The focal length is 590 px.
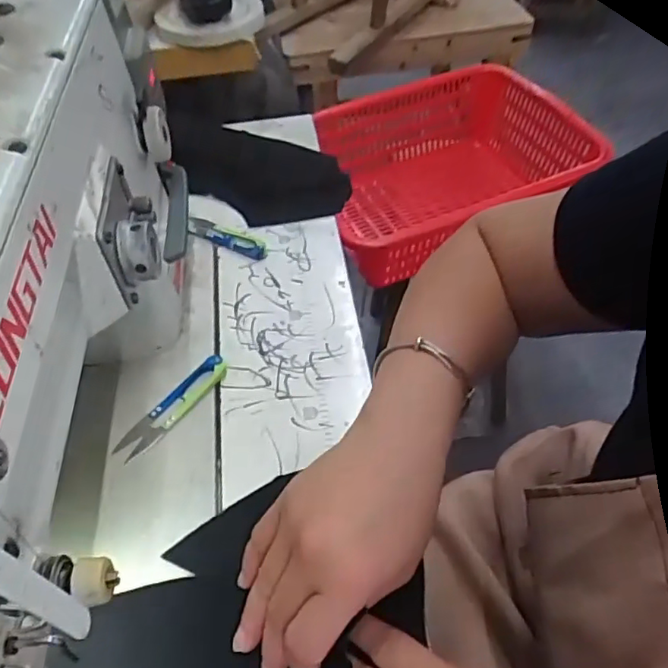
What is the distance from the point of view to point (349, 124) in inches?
38.01

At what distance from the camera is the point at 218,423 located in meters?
0.43

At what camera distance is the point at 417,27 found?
1.23m

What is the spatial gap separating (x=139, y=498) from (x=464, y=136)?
848 millimetres

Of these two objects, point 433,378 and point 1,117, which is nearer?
point 1,117

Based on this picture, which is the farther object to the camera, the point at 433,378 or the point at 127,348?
the point at 127,348

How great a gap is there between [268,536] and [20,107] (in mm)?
250

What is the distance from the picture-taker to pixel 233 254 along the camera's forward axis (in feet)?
1.80

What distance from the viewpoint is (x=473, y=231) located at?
16.54 inches

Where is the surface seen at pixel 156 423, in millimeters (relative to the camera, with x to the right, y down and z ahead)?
(-130, 66, 432)

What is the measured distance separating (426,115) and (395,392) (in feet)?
2.52

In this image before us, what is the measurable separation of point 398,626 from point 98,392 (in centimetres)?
28.8

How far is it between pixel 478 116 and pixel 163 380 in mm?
765

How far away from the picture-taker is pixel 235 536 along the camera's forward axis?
0.37 meters

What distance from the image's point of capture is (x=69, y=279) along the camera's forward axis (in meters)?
0.31

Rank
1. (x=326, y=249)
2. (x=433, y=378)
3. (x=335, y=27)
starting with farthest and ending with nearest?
(x=335, y=27), (x=326, y=249), (x=433, y=378)

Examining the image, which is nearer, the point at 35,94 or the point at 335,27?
the point at 35,94

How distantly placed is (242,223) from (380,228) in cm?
41.0

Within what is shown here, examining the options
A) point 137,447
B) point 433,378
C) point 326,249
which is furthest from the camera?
point 326,249

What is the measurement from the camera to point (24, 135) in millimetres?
275

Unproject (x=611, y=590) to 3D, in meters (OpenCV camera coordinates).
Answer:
(0.140, 0.129, 0.296)

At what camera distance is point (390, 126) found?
3.233ft

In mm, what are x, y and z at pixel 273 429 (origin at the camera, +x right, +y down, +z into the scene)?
(-44, 70, 430)
